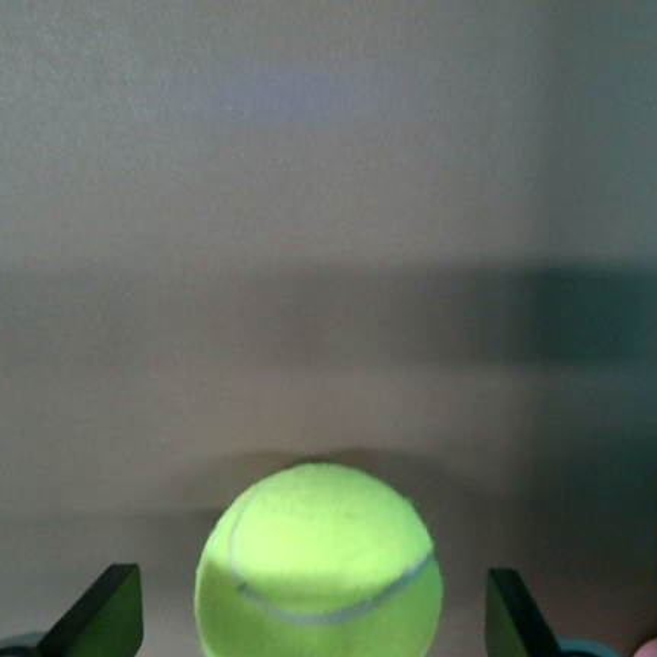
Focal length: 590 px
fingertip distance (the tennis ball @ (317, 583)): 1 centimeter
